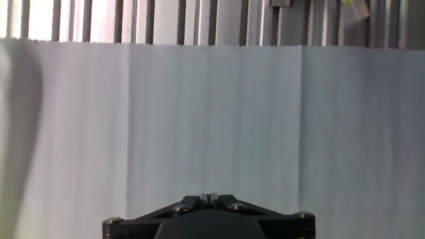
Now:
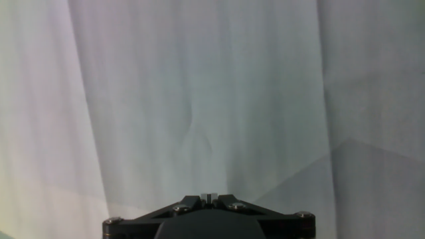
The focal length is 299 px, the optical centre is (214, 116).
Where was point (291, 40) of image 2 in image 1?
[279, 177]
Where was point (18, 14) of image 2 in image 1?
[85, 122]
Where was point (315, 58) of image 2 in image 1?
[293, 191]
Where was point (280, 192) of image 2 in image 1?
out of view
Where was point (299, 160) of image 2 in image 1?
out of view
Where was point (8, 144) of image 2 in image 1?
[51, 217]
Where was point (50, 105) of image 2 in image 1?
[95, 192]
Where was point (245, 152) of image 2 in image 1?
out of view
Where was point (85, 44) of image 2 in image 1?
[134, 153]
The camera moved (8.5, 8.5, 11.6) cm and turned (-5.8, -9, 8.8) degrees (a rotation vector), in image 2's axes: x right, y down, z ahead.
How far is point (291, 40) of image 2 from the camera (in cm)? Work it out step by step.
In image 1: (279, 177)
Lens distortion: small
Corrected for the turn = (279, 177) rotated by (5.8, 9, -8.8) degrees = (336, 134)
Parallax in y = 134 - 40 = 94 px
Pixels from centre = 134 - 116 = 18 px
Depth = (focal length * move down - pixels from centre * move ahead) / parallax = (299 * 8.5 - 18 * 11.6) / 94 = (2541.5 - 208.8) / 94 = 2332.7 / 94 = 24.8 cm
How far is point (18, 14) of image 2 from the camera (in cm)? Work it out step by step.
In image 1: (85, 122)
Lens distortion: small
Corrected for the turn = (85, 122) rotated by (5.8, 9, -8.8) degrees = (137, 107)
Parallax in x = 137 - 18 = 119 px
Pixels from centre = 137 - 214 = -77 px
Depth = (focal length * move right - pixels from centre * move ahead) / parallax = (299 * 8.5 - (-77) * 11.6) / 119 = (2541.5 - (-893.2)) / 119 = 3434.7 / 119 = 28.9 cm
